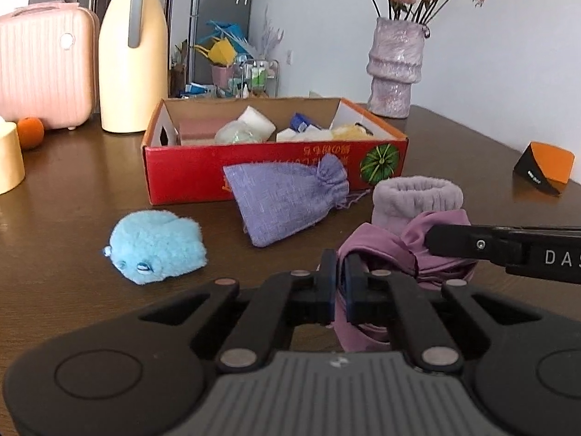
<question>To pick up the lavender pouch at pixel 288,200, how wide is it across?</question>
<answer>7.7 cm</answer>
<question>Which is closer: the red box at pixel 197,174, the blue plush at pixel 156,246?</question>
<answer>the blue plush</answer>
